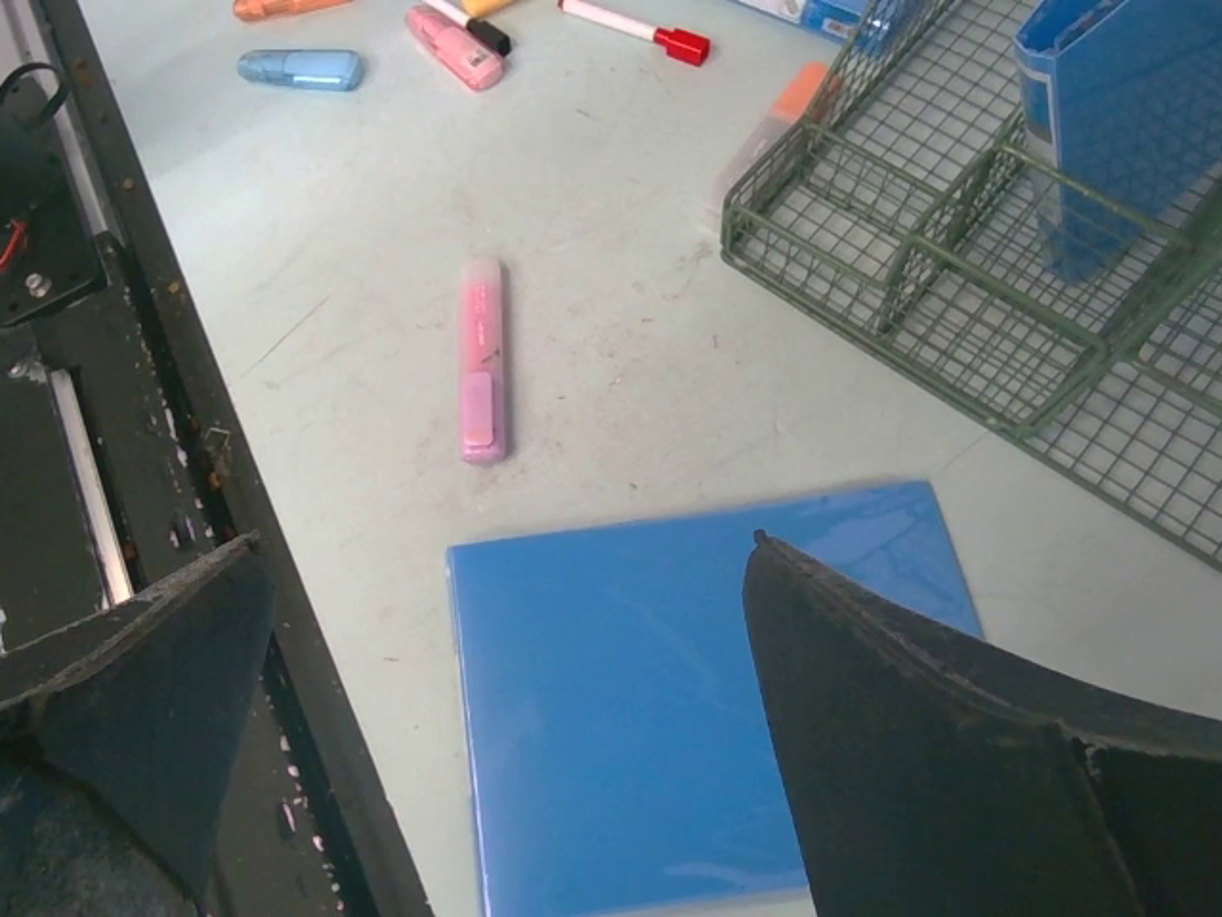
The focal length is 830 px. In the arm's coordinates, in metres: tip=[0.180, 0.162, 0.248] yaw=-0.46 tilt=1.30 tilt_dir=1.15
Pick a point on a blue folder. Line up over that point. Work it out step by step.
Blue folder: pixel (629, 788)
Where the gripper would land: (584, 703)
Error right in the image ≈ 0.017 m
Error up in the image ≈ -0.035 m
Image right, in the arm's axes = (cos(yaw), sin(yaw)) = (cos(-0.46), sin(-0.46)) = (0.896, -0.444)
Image up, in the arm's axes = (-sin(yaw), cos(yaw)) = (0.444, 0.896)
Move = error right × image right + error up × image up = 0.017 × (0.896, -0.444) + (-0.035) × (0.444, 0.896) = (0.000, -0.039) m
Goal = tip + move = (0.180, 0.162) + (0.000, -0.039) = (0.180, 0.123) m
Distance to move = √(0.000² + (-0.039)²) = 0.039 m
Already lined up (within 0.02 m)? 0.039 ≥ 0.02, so no
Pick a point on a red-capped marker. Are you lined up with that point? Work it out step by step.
Red-capped marker: pixel (684, 46)
Where the gripper would land: (584, 703)
Error right in the image ≈ 0.073 m
Error up in the image ≈ 0.378 m
Image right, in the arm's axes = (cos(yaw), sin(yaw)) = (cos(-0.46), sin(-0.46)) = (0.896, -0.444)
Image up, in the arm's axes = (-sin(yaw), cos(yaw)) = (0.444, 0.896)
Move = error right × image right + error up × image up = 0.073 × (0.896, -0.444) + 0.378 × (0.444, 0.896) = (0.233, 0.306) m
Goal = tip + move = (0.180, 0.162) + (0.233, 0.306) = (0.413, 0.468) m
Distance to move = √(0.233² + 0.306²) = 0.385 m
Lined up (within 0.02 m)? 0.385 ≥ 0.02, so no
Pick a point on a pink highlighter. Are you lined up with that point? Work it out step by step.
Pink highlighter: pixel (482, 363)
Where the gripper would land: (584, 703)
Error right in the image ≈ -0.047 m
Error up in the image ≈ 0.170 m
Image right, in the arm's axes = (cos(yaw), sin(yaw)) = (cos(-0.46), sin(-0.46)) = (0.896, -0.444)
Image up, in the arm's axes = (-sin(yaw), cos(yaw)) = (0.444, 0.896)
Move = error right × image right + error up × image up = -0.047 × (0.896, -0.444) + 0.170 × (0.444, 0.896) = (0.033, 0.173) m
Goal = tip + move = (0.180, 0.162) + (0.033, 0.173) = (0.213, 0.335) m
Distance to move = √(0.033² + 0.173²) = 0.176 m
Lined up (within 0.02 m)? 0.176 ≥ 0.02, so no
